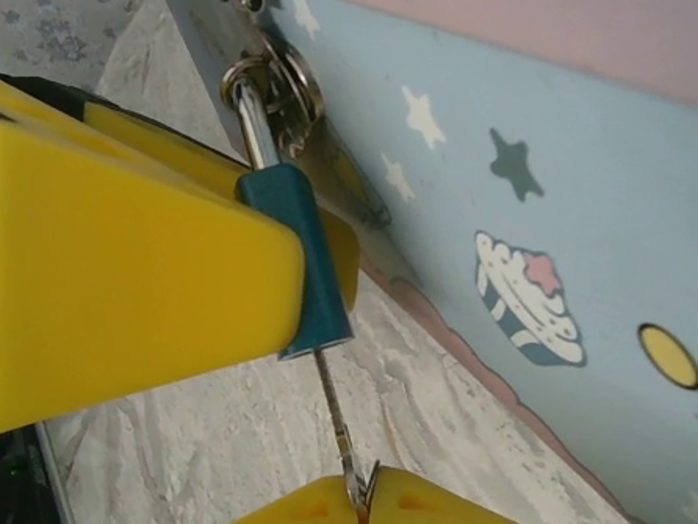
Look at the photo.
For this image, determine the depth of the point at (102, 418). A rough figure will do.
Approximately 37 cm
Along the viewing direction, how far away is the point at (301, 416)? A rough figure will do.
Approximately 24 cm
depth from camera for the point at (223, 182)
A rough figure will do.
Approximately 11 cm
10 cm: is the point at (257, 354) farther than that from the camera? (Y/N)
N
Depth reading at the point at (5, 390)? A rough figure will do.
Approximately 6 cm
